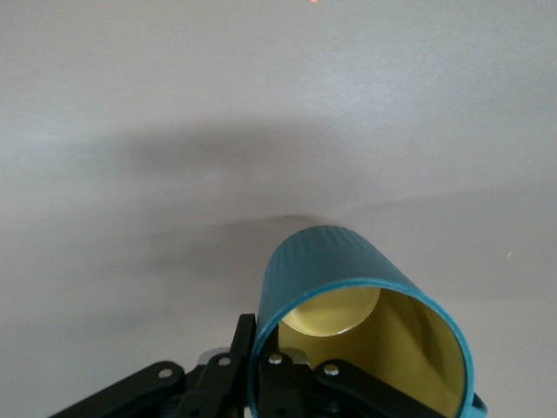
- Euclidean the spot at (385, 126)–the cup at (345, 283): 13.6 cm
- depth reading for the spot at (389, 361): 17.6 cm
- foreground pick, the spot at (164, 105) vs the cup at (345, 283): the cup at (345, 283)
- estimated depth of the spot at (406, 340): 17.4 cm
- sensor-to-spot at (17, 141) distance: 22.9 cm
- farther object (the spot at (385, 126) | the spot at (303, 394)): the spot at (385, 126)
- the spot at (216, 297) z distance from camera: 25.5 cm
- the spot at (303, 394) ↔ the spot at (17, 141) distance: 24.9 cm
